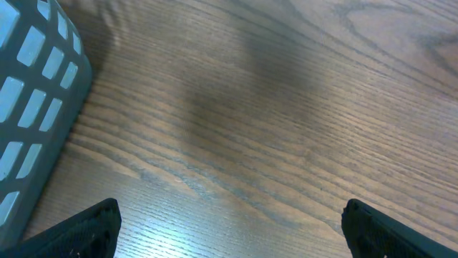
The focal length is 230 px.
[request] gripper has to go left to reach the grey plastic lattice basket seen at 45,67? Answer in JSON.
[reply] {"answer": true}
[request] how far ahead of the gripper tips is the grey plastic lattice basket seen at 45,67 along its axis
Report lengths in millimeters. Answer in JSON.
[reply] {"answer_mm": 87}
